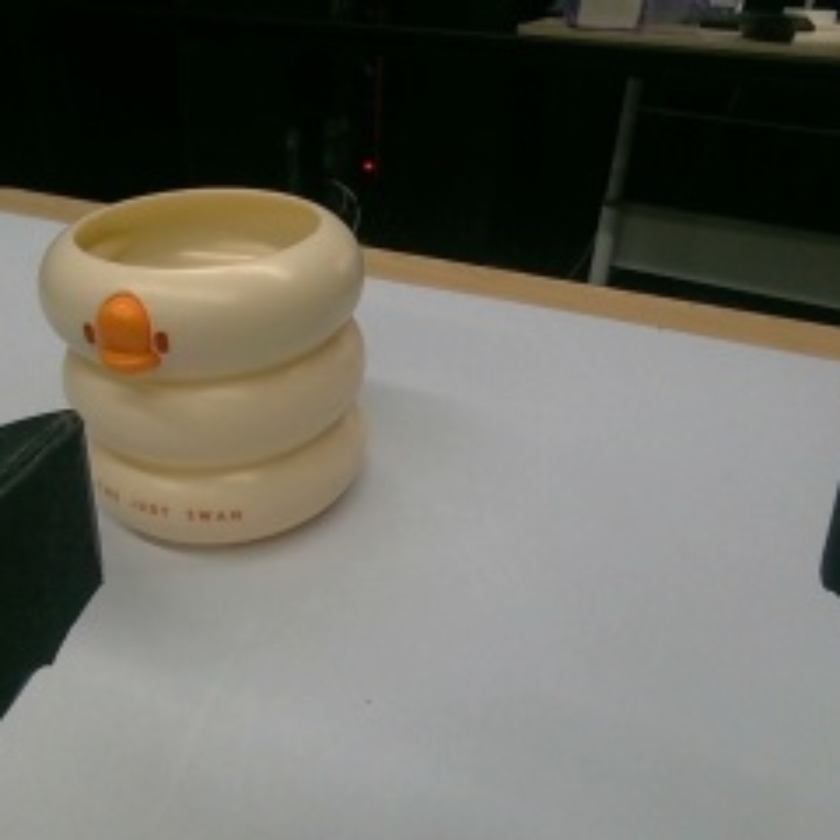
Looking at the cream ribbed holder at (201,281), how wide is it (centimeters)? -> It's about 9.4 cm across.
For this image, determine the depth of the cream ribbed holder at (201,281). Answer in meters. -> 0.208 m or so.
